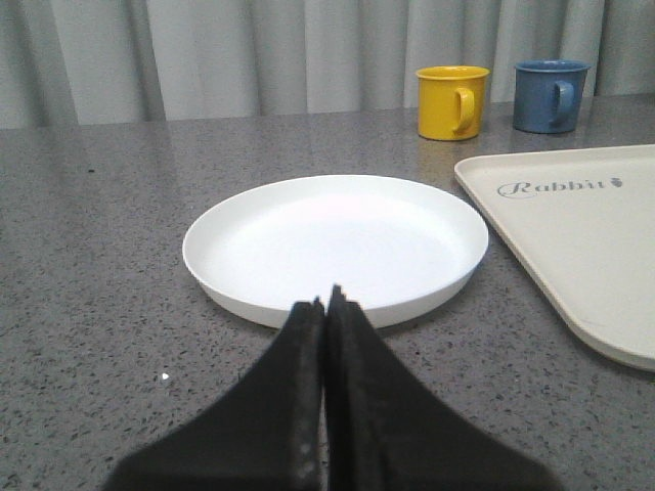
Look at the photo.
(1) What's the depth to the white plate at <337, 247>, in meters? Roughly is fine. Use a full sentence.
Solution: The camera sees the white plate at <337, 247> at a depth of 0.34 m.
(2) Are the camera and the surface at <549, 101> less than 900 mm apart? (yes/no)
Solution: Yes
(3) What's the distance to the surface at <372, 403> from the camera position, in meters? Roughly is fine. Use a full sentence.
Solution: From where the picture was taken, the surface at <372, 403> is about 0.07 m away.
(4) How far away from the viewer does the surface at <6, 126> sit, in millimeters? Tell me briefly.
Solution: The surface at <6, 126> sits 706 mm from the camera.
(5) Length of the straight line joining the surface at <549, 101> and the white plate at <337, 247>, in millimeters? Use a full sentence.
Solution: Taking depth into account, the surface at <549, 101> and the white plate at <337, 247> are 344 mm apart.
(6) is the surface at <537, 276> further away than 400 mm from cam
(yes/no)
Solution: No
